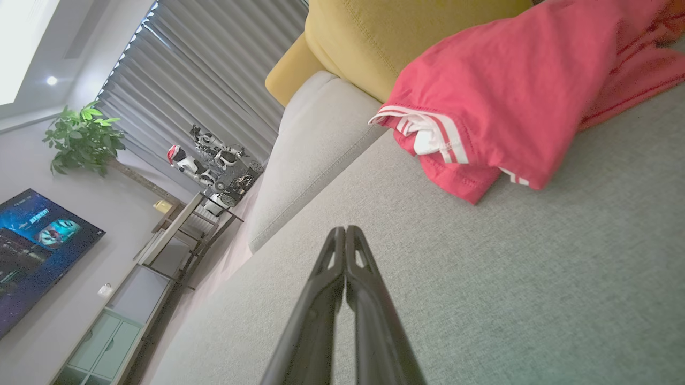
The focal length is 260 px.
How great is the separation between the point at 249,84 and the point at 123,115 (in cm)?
168.3

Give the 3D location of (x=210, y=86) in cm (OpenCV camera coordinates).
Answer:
(-170.9, -164.3, 334.9)

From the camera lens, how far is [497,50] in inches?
8.01

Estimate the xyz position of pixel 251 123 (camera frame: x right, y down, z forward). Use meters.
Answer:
(-1.276, -1.264, 3.654)

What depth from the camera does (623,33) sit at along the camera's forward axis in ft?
0.513

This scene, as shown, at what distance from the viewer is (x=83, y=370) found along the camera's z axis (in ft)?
5.469

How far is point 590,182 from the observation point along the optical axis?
0.159 metres

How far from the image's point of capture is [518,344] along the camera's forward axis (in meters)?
0.141

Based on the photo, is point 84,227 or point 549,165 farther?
point 84,227

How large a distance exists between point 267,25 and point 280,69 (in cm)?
98.9

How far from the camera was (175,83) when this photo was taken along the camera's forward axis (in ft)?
10.682

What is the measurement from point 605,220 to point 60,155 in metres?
3.936

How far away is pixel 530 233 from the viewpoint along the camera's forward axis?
167 millimetres

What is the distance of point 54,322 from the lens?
1779 millimetres

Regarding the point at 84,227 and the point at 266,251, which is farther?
the point at 84,227

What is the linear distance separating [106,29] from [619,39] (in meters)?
4.341

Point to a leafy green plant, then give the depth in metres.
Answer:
(83, 139), 2.707 metres

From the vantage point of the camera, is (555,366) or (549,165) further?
(549,165)

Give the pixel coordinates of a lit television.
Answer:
(31,240)
